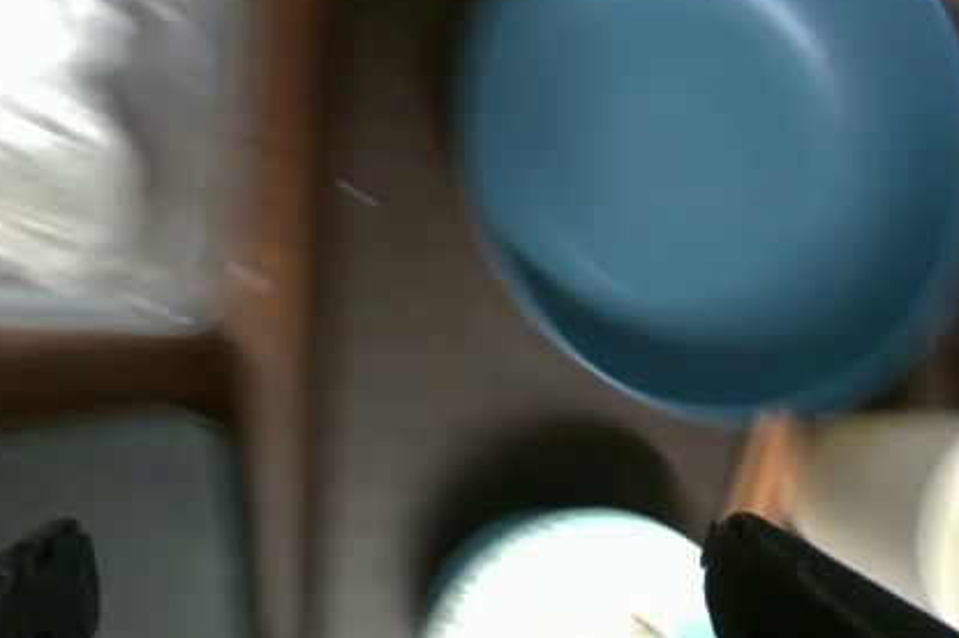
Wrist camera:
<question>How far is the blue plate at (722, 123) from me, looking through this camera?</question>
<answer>From the lens, the blue plate at (722, 123) is about 31.1 centimetres away.</answer>
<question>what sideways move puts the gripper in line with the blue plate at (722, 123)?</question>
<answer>For the fingers to line up with the blue plate at (722, 123), the hand should shift 13.5 centimetres right.</answer>
